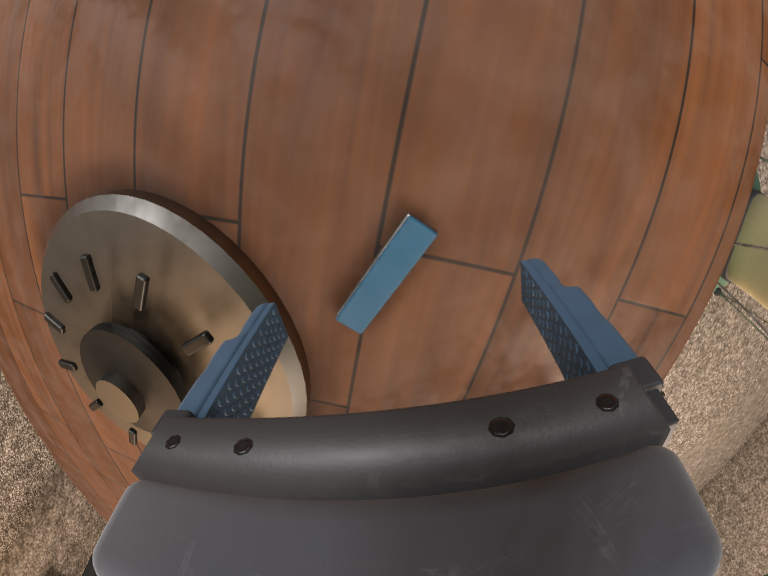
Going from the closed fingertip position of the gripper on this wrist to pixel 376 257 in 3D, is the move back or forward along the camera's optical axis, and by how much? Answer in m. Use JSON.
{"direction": "forward", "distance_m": 0.033}

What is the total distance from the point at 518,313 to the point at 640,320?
0.100m

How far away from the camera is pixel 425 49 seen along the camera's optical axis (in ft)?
0.454

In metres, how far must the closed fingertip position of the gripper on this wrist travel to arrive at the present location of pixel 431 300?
0.052

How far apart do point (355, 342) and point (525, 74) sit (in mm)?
182

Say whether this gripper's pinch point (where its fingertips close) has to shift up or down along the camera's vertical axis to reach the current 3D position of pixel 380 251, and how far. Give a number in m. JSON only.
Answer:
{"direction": "up", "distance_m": 0.025}

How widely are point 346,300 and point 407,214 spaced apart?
61mm

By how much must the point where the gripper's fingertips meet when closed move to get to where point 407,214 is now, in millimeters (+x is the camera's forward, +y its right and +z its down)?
(21, 6, -43)

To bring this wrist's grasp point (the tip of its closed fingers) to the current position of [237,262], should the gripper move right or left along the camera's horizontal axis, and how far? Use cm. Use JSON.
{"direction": "left", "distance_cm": 8.7}

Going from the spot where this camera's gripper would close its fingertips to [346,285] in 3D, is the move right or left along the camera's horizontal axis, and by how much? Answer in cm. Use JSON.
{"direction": "left", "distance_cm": 2.7}

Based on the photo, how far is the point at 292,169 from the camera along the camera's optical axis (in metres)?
0.169

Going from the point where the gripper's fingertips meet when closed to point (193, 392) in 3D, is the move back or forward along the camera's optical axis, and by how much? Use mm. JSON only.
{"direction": "back", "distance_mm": 51}

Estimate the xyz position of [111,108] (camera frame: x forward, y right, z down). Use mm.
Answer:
(150, -172, -113)

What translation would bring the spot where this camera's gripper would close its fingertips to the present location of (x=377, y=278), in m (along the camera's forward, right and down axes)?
(0.033, -0.009, -0.011)

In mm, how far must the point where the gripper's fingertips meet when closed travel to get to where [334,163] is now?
77

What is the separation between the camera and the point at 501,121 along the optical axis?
5.98 inches

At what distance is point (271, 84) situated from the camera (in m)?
0.149

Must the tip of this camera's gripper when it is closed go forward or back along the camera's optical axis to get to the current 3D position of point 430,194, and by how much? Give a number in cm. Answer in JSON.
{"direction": "forward", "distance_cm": 1.9}

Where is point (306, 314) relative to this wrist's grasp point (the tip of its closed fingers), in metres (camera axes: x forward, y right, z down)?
(0.056, -0.053, 0.010)

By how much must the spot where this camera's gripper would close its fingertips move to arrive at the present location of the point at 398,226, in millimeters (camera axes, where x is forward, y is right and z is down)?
(24, 2, -38)
